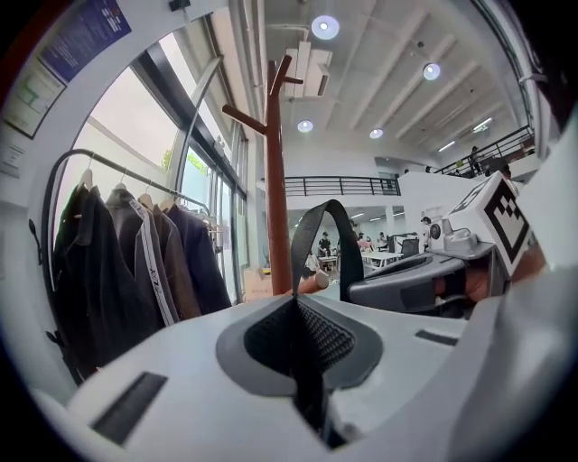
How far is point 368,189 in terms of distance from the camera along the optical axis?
485.9 cm

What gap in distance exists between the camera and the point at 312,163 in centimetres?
463.7

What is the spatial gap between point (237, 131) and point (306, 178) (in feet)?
8.813

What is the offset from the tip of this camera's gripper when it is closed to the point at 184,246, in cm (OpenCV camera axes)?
(-47.9, 2.4, 41.0)

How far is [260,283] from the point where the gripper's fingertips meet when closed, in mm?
2659

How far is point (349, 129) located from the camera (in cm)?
458.4

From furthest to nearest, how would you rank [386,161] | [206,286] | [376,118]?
[386,161], [376,118], [206,286]

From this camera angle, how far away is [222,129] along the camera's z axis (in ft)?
7.328

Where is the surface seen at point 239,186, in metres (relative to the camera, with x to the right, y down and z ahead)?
(-1.166, -1.012, 2.990)

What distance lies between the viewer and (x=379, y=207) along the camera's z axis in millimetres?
4804

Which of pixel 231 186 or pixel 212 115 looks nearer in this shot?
pixel 212 115

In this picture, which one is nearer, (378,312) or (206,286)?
(378,312)

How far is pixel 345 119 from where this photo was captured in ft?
13.442

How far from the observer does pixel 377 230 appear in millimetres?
5353

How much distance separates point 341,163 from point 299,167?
5.554 ft

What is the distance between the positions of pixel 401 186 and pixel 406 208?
1.035 m

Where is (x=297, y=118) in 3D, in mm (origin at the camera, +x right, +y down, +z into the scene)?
(284, -4036, 4127)

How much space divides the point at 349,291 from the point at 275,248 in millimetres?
114

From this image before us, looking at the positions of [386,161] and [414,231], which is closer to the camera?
[414,231]

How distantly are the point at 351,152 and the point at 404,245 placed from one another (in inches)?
159.07

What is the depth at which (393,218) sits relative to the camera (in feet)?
15.692

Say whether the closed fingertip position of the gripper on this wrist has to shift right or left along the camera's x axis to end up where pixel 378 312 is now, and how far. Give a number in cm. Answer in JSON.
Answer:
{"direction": "right", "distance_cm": 4.1}

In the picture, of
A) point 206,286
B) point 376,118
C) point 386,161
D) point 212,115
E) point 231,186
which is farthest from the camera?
point 386,161

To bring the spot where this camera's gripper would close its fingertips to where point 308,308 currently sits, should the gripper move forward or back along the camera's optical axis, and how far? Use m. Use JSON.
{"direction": "back", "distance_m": 0.025}

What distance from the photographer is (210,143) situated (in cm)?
152.0

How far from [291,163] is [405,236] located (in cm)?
504.1

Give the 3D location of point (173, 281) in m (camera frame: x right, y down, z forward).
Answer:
(-0.421, 0.188, 0.388)
